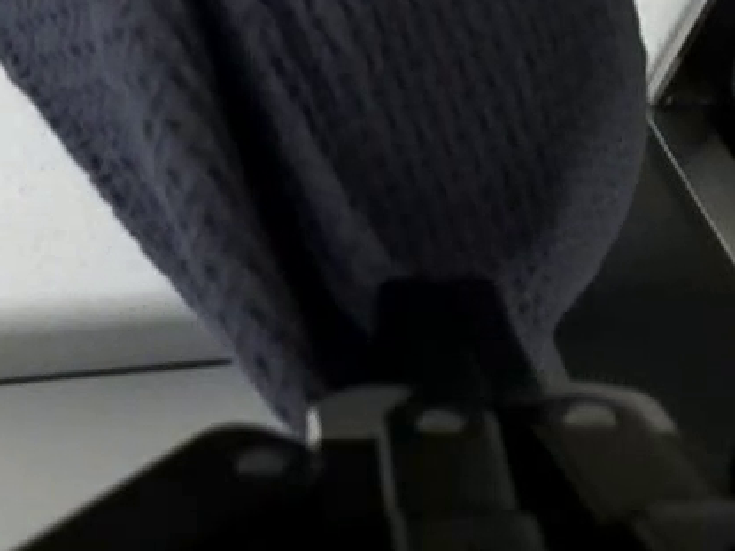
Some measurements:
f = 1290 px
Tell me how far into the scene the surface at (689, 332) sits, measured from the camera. The camera is 61.6 cm from the surface at (689, 332).
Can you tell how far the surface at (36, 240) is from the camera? That's 63.3 cm.
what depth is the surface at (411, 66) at Maybe 15.9 cm.
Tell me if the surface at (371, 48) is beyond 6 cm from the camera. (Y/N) Y
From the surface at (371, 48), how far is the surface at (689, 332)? Just about 48.5 cm.
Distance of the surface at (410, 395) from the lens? That's 13.6 cm.
